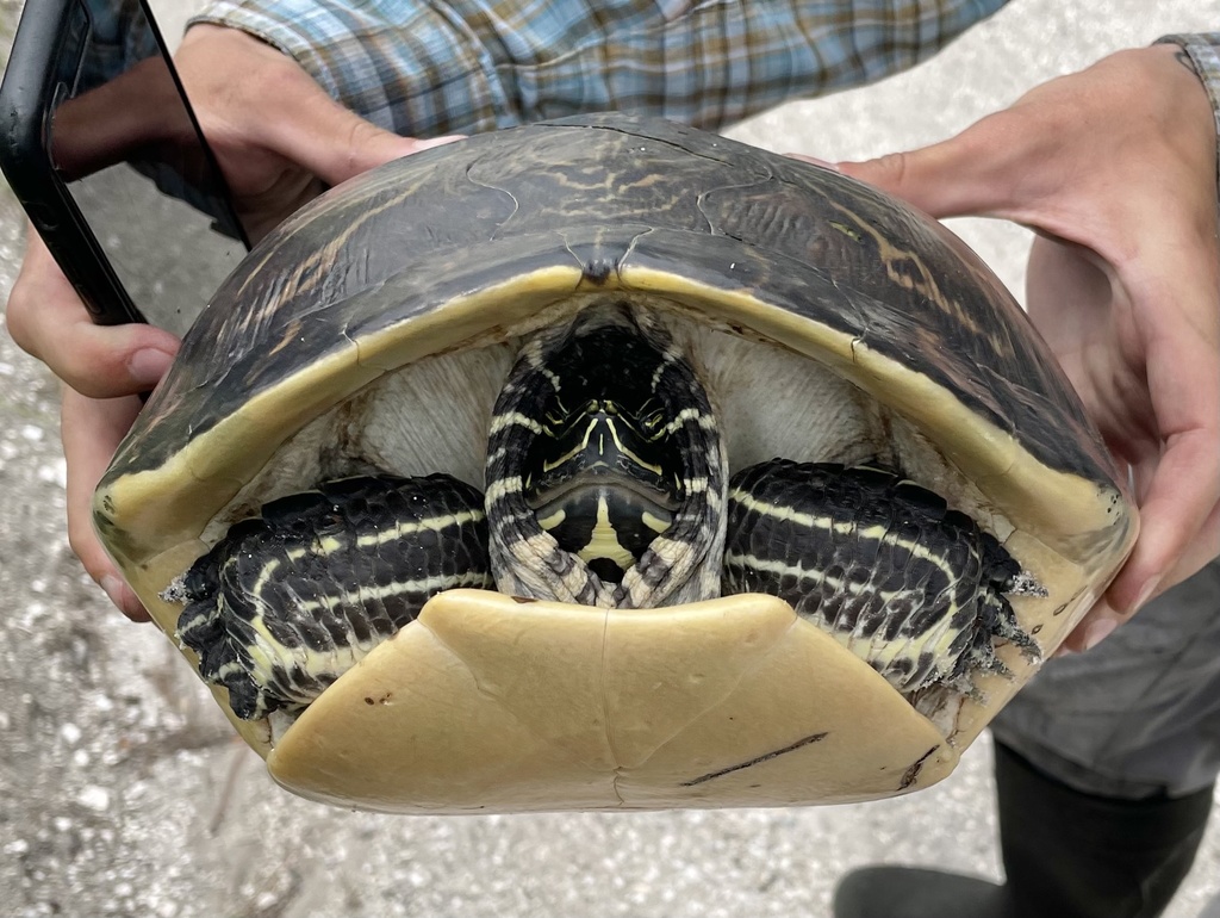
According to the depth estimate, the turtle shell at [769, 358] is twenty-seven centimetres from the camera.
